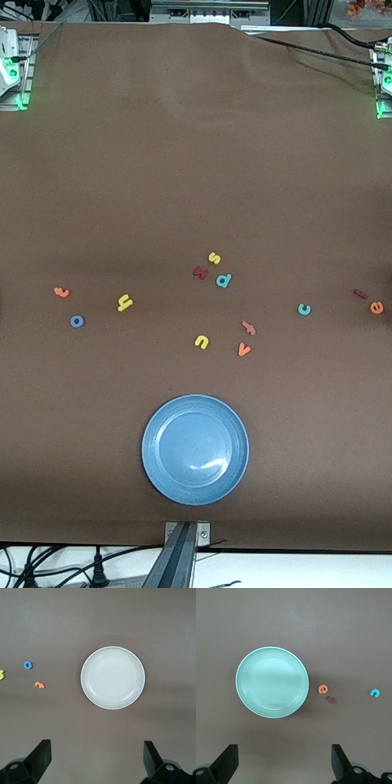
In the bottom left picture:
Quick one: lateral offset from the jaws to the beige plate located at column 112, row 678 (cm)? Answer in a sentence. The lateral offset of the beige plate located at column 112, row 678 from the gripper fingertips is 2.5 cm to the right.
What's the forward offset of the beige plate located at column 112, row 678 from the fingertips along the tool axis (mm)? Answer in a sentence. The axial distance from the jaws to the beige plate located at column 112, row 678 is 352 mm.
